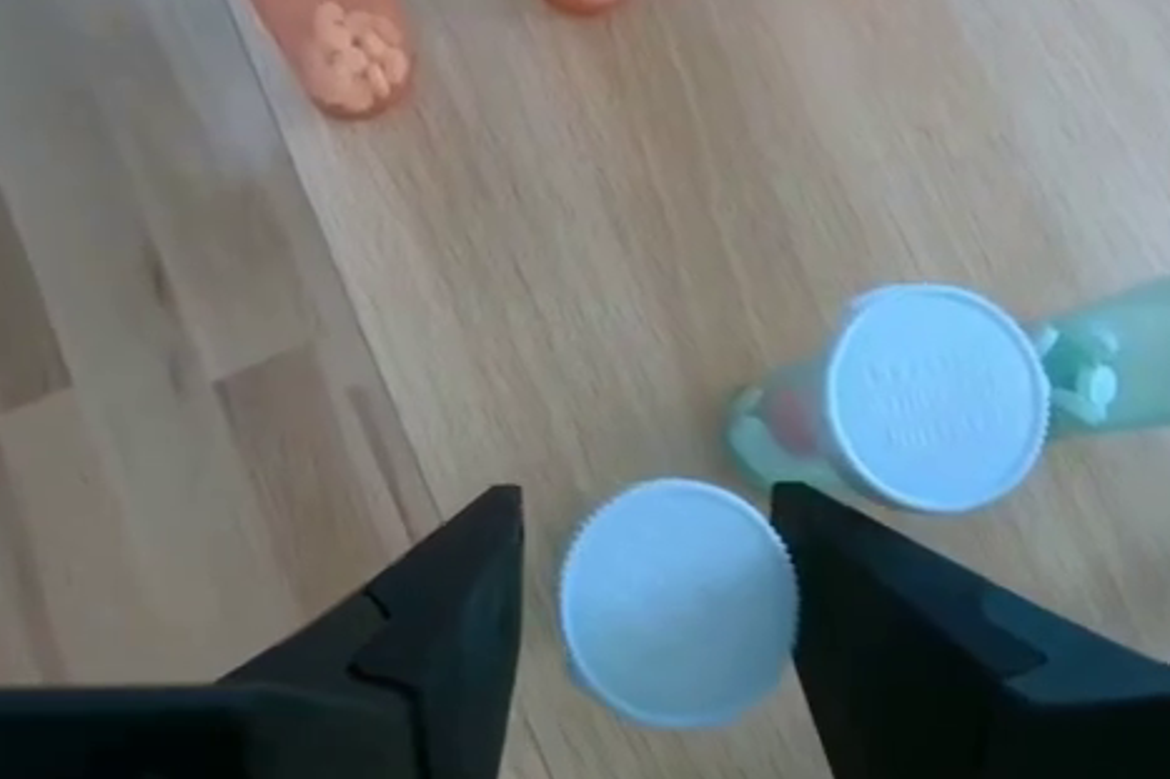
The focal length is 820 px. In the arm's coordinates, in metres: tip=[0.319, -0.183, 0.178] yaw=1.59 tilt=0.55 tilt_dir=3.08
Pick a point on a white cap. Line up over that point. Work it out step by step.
White cap: at (680, 602)
Spot straight below the gripper: (661, 515)
Offset right in the image ≈ -0.001 m
Offset up in the image ≈ -0.010 m
Image right, in the arm's axes = (cos(yaw), sin(yaw)) = (cos(1.59), sin(1.59)) = (-0.019, 1.000)
Image up, in the arm's axes = (-sin(yaw), cos(yaw)) = (-1.000, -0.019)
Move = offset right × image right + offset up × image up = -0.001 × (-0.019, 1.000) + (-0.010) × (-1.000, -0.019) = (0.010, -0.001) m
New position = tip + move = (0.319, -0.183) + (0.010, -0.001) = (0.329, -0.184) m
Distance to move = √(0.010² + (-0.001)²) = 0.010 m
Already lined up (within 0.02 m)? 0.010 < 0.02, so yes
